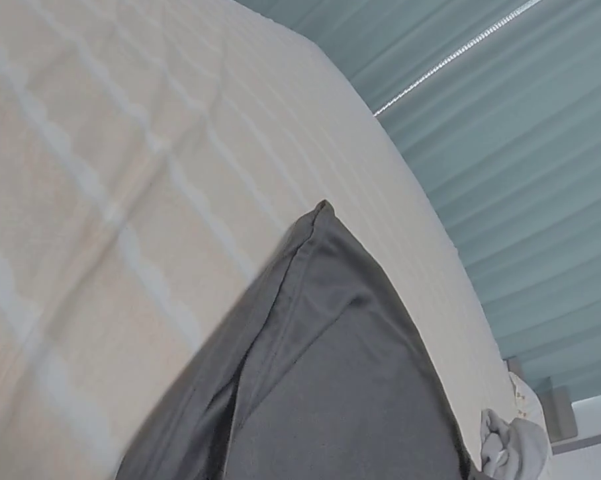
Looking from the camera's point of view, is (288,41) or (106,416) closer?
(106,416)

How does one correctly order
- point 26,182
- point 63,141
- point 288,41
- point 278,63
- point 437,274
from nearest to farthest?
point 26,182, point 63,141, point 278,63, point 437,274, point 288,41

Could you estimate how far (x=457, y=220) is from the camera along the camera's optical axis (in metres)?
1.629

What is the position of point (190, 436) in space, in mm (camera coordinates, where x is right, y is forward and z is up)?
(-48, 141, -94)

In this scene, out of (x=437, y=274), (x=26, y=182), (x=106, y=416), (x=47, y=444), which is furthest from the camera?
(x=437, y=274)

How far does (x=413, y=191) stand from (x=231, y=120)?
813 millimetres

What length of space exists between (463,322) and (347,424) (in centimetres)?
68.7

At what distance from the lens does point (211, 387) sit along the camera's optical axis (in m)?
0.166

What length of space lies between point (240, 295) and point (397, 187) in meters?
0.711

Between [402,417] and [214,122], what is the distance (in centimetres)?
33.6

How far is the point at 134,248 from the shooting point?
6.84 inches

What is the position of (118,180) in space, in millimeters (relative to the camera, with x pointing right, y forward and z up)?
(-105, 189, 40)

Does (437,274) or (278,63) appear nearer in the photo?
(278,63)

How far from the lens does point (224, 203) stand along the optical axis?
0.860ft

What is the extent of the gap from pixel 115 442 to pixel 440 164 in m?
1.688

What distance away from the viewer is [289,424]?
7.83 inches

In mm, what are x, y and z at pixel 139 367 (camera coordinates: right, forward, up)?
(-74, 141, -59)

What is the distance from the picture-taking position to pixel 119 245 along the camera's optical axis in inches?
6.56

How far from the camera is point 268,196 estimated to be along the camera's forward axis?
32.2 cm

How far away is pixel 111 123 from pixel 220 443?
8.47 inches

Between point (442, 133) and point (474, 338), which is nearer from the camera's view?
point (474, 338)

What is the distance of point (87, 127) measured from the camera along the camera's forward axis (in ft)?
0.630

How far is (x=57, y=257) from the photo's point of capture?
13.4 cm
